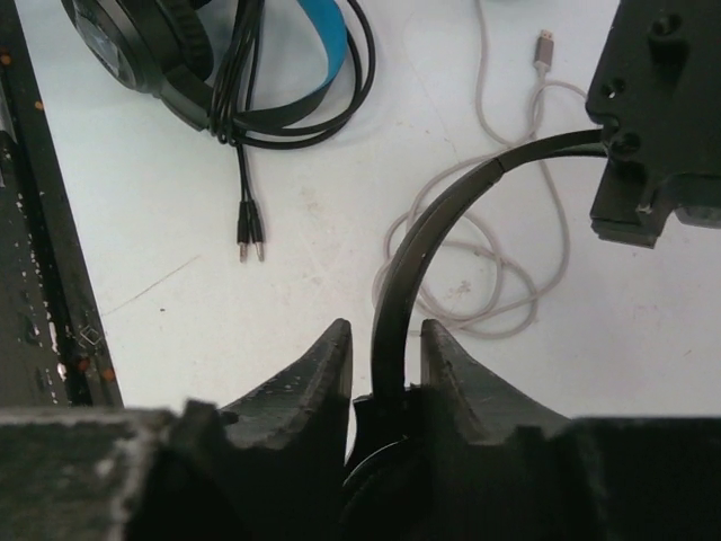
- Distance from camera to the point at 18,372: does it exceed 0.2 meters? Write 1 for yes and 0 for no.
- 1
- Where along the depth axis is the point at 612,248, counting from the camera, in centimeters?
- about 45.1 centimeters
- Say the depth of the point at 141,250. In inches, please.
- about 14.0 inches
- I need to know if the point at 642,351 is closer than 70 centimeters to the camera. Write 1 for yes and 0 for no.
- 1
